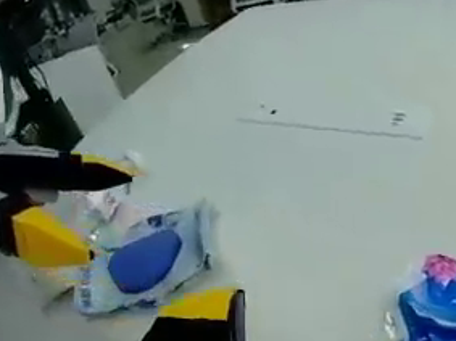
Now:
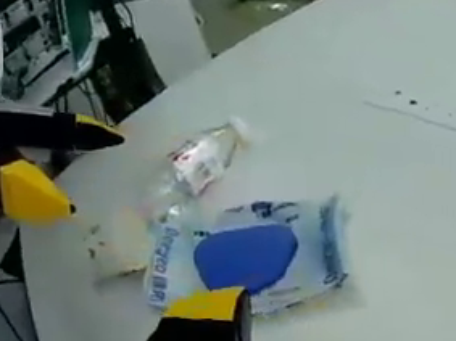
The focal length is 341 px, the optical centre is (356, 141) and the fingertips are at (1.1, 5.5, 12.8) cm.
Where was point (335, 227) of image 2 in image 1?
[203, 223]
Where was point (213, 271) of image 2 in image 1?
[123, 276]
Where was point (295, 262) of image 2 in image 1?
[179, 257]
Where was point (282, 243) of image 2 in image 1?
[168, 244]
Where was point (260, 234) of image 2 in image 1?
[152, 240]
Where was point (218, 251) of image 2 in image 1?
[125, 260]
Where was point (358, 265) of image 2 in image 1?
[227, 251]
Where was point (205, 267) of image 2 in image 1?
[117, 275]
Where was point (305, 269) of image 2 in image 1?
[185, 260]
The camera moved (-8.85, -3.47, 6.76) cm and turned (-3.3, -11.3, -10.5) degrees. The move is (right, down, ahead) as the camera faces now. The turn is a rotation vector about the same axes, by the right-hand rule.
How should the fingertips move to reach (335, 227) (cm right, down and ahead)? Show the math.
Same point in image 1: (203, 223)
Lens distortion: too large to triangulate
Depth by eye ≈ 28.9 cm
Right of the camera ≈ -1.8 cm
Down from the camera ≈ 7.5 cm
From the fingertips = (right, down, depth) - fingertips = (-1.8, 7.5, 28.9) - (1.1, 5.5, 12.8) = (-2.9, 2.0, 16.1) cm
Between the fingers? no
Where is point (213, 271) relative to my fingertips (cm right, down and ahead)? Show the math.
Same point in image 1: (123, 276)
Lens distortion: too large to triangulate
Depth by eye ≈ 28.9 cm
Right of the camera ≈ -13.7 cm
Down from the camera ≈ 12.5 cm
From the fingertips = (right, down, depth) - fingertips = (-13.7, 12.5, 28.9) - (1.1, 5.5, 12.8) = (-14.8, 7.0, 16.1) cm
Between the fingers? no
